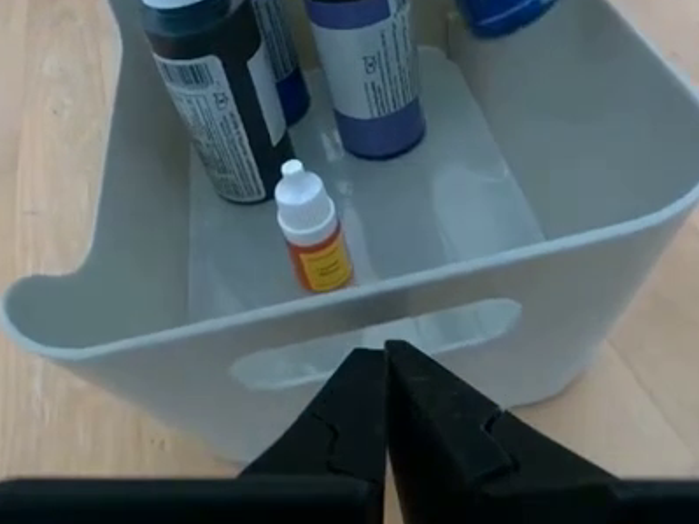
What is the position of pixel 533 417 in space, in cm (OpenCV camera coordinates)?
(5.1, 4.4, 15.9)

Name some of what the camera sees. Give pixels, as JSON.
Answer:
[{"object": "tray", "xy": [607, 225]}]

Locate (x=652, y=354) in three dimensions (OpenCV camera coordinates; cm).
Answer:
(8.7, 2.7, 16.4)

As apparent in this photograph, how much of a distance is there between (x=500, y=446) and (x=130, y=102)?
0.174 meters

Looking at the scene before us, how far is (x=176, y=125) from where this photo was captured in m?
0.236

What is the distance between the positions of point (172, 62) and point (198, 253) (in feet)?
0.229

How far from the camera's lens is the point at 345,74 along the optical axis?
195 mm

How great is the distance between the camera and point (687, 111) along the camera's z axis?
113mm

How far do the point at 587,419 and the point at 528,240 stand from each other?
63 mm

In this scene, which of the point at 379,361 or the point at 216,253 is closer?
the point at 379,361

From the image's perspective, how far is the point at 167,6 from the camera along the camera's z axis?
0.168 m

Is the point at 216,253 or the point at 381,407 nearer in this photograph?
the point at 381,407

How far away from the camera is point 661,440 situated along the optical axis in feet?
0.493

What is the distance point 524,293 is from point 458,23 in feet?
0.584

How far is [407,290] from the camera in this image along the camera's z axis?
0.315ft

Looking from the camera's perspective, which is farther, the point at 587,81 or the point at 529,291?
the point at 587,81

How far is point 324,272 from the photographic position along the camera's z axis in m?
0.182

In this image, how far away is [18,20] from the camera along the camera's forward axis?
365 millimetres
